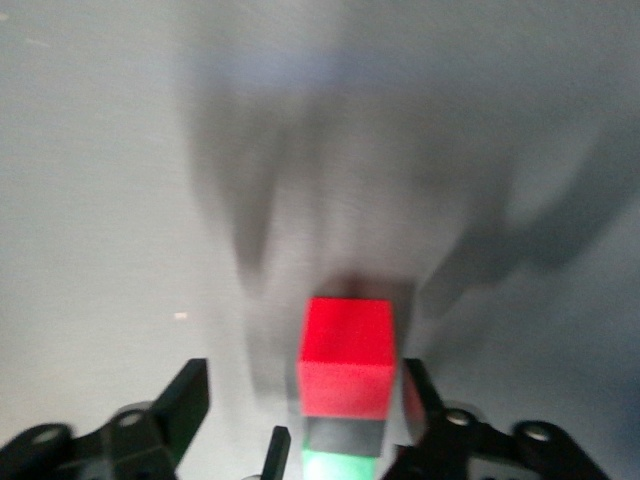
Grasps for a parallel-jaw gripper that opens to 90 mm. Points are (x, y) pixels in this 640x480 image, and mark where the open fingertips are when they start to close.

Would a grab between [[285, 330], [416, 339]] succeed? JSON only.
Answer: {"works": true}

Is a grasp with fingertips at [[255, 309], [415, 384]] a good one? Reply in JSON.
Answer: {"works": true}

